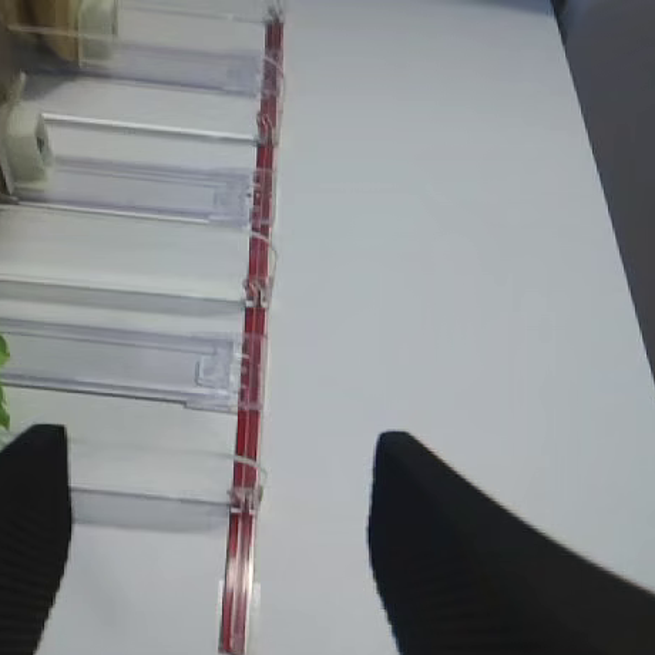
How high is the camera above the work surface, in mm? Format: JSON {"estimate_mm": 301}
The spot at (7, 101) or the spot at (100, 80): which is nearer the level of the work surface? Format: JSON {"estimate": "spot at (100, 80)"}
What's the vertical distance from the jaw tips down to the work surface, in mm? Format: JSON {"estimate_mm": 184}
